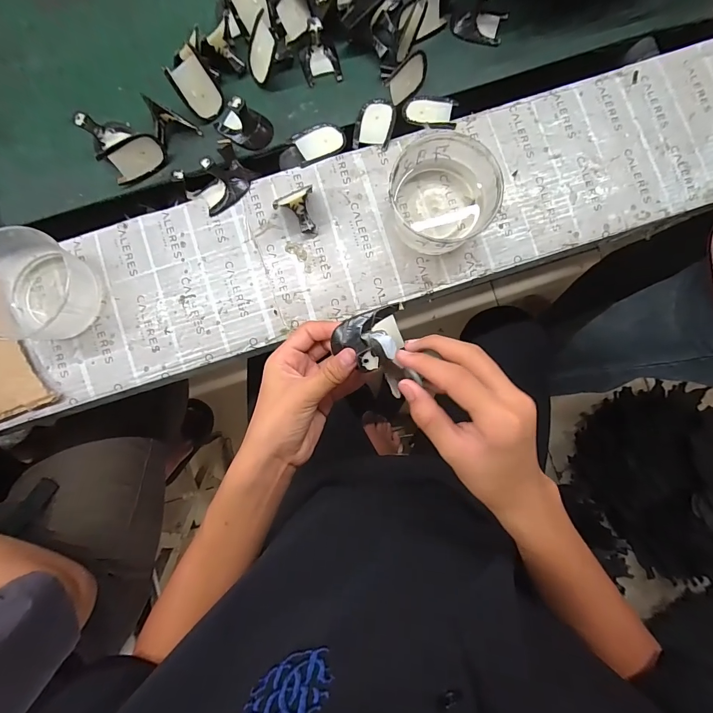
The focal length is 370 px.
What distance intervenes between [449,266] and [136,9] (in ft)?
1.770

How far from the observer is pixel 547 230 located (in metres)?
0.452

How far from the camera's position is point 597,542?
107.1 cm

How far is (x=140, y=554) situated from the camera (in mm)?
594

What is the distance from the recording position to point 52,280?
0.443 meters

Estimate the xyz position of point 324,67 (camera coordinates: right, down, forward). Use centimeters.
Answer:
(-4.1, -37.3, 48.1)

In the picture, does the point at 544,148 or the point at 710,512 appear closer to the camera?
the point at 544,148

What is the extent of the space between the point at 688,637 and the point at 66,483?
1635 millimetres

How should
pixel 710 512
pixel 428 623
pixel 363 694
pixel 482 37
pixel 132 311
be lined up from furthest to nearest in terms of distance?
pixel 710 512
pixel 482 37
pixel 132 311
pixel 428 623
pixel 363 694

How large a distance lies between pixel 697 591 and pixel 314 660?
4.958ft

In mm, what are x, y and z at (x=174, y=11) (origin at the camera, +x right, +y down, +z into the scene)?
(-240, -456, 491)

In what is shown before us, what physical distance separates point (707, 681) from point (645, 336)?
47.05 inches

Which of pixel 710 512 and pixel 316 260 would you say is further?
pixel 710 512

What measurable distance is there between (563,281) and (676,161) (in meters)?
0.878

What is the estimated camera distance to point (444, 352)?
270 mm

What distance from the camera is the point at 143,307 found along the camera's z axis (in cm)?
44.0

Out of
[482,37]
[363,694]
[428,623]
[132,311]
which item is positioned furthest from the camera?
[482,37]

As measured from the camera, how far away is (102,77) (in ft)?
1.586

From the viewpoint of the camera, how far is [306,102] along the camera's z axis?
483 millimetres

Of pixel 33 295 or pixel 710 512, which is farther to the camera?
pixel 710 512

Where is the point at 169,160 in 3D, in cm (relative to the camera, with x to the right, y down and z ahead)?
(-23.8, -24.8, 47.2)

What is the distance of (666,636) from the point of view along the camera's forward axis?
110.2 centimetres

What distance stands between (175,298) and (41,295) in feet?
0.524
